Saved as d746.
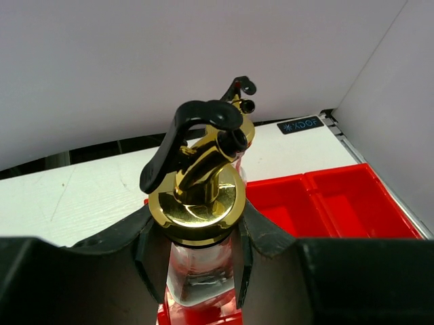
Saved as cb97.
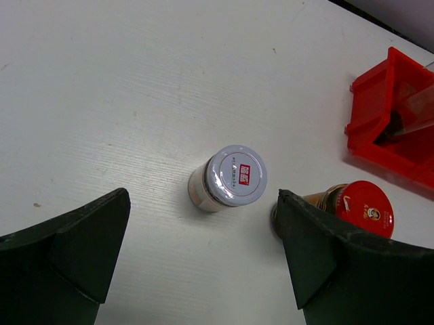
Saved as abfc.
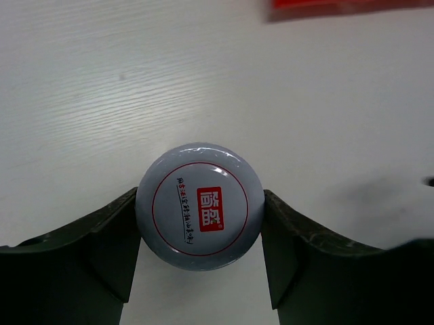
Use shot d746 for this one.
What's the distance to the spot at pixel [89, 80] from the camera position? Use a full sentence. The distance from the camera to the spot at pixel [89, 80] is 395 mm.
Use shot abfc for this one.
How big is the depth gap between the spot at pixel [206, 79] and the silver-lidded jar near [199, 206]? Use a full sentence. Measured from the camera, the spot at pixel [206, 79] sits behind the silver-lidded jar near [199, 206] by 147 mm.
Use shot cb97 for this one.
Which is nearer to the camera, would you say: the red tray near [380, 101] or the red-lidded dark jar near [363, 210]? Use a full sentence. The red tray near [380, 101] and the red-lidded dark jar near [363, 210] differ in depth, and the closer of them is the red-lidded dark jar.
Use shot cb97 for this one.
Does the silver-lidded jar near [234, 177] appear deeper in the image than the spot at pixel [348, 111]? no
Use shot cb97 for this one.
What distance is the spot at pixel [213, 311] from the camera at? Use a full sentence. From where the picture was taken, the spot at pixel [213, 311] is about 314 mm away.
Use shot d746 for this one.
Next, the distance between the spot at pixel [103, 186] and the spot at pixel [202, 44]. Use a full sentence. The estimated distance from the spot at pixel [202, 44] to the spot at pixel [103, 186] is 277 mm.
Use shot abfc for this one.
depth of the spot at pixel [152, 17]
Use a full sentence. Looking through the camera, the spot at pixel [152, 17] is about 252 mm away.
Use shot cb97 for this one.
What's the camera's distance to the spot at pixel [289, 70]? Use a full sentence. Along the camera's viewing axis, the spot at pixel [289, 70] is 442 mm out.
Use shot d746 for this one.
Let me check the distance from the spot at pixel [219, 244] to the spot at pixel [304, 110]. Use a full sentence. The distance from the spot at pixel [219, 244] to the spot at pixel [304, 110] is 558 mm.
